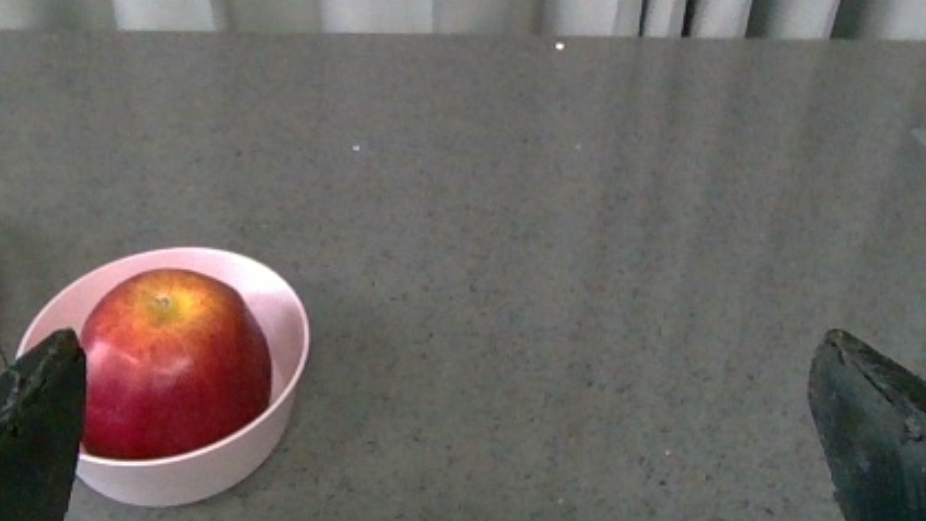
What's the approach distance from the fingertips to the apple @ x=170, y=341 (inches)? Roughly 6.8 in ahead of the tips.
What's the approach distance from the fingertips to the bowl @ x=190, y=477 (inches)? Roughly 5.8 in ahead of the tips.
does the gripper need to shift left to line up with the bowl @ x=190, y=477 Yes
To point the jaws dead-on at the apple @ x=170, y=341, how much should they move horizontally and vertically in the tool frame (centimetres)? Shift 8.5 cm left and 15.2 cm down.
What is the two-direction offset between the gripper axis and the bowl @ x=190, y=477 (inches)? The gripper should go 3.0 in left and 7.8 in down.
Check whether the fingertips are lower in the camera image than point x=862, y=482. No.
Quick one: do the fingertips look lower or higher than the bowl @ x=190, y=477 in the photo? The fingertips are higher in the photo.
